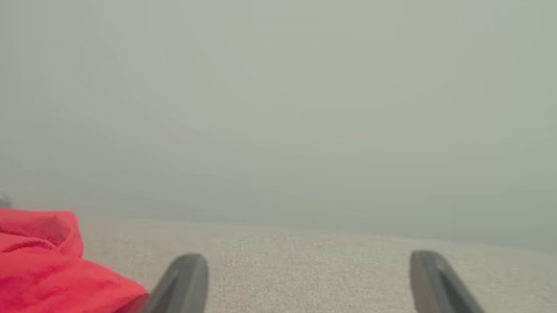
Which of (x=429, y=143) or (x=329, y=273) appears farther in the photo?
(x=429, y=143)

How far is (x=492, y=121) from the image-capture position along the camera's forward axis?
770 mm

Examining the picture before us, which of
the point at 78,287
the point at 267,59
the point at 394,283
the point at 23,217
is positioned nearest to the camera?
the point at 78,287

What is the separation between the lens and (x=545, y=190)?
0.81 metres

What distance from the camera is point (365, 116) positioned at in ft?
2.51

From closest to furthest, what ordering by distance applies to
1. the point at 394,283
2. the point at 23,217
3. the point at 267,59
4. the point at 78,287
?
the point at 78,287, the point at 23,217, the point at 394,283, the point at 267,59

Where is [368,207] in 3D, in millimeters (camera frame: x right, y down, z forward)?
(143, 80, 809)

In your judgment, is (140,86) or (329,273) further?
(140,86)

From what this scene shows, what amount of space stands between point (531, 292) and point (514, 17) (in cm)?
45.7

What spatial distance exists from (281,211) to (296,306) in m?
0.46

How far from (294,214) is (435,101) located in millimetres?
273

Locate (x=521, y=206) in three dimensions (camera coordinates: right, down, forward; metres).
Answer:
(0.397, 0.079, 0.814)

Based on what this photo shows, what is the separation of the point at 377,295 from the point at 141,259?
0.19 m

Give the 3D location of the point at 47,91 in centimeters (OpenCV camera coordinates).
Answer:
(-32.0, -8.8, 75.3)

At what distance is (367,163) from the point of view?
787mm

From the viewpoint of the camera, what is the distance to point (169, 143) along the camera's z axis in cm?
77.5

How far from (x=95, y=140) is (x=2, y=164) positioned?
145mm

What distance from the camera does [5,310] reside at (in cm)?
26.0

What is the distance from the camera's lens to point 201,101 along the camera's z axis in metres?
0.76

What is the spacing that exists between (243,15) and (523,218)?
544 mm

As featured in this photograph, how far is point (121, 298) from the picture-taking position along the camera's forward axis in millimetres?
255

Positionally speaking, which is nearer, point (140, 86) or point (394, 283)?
point (394, 283)

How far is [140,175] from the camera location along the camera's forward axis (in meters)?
0.79
